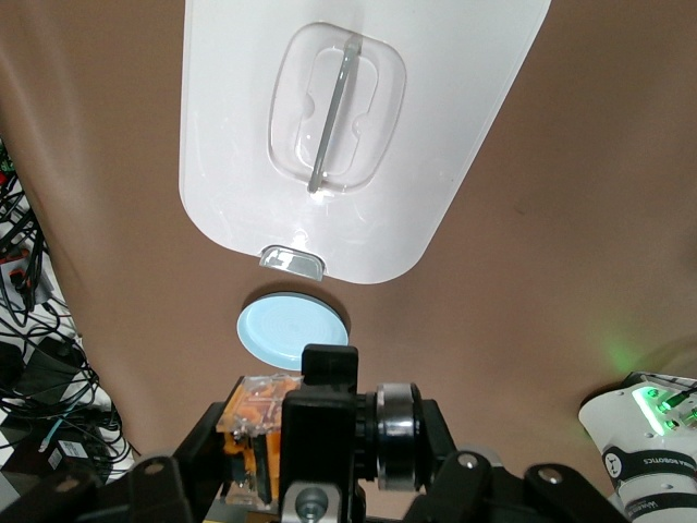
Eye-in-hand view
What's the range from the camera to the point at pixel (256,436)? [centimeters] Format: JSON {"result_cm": 12.7}
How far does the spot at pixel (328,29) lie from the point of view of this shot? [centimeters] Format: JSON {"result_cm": 29.0}
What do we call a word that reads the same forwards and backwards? It is called a palindrome.
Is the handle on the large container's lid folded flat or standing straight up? The handle is folded flat against the lid.
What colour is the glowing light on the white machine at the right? The glowing light is green.
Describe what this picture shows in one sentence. A camera looks down past a dark gripper at a brown surface holding a white lidded container and a round light-blue object, with tangled cables on the left and part of a white robot on the right.
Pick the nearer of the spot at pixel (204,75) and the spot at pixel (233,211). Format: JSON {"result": "spot at pixel (204,75)"}
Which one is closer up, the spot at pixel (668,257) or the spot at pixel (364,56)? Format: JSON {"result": "spot at pixel (364,56)"}
